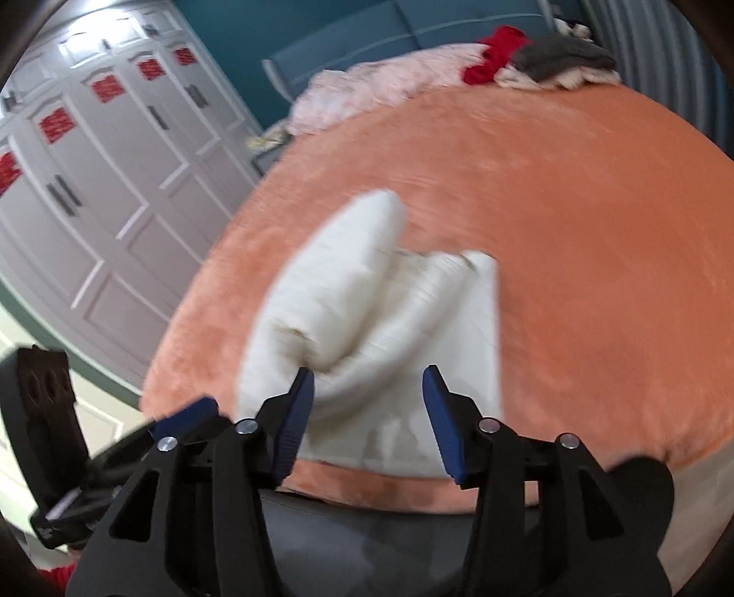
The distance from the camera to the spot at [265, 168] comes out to 187.4 centimetres.
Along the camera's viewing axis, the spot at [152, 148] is 105.8 centimetres out.
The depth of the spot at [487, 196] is 42.4 centimetres.
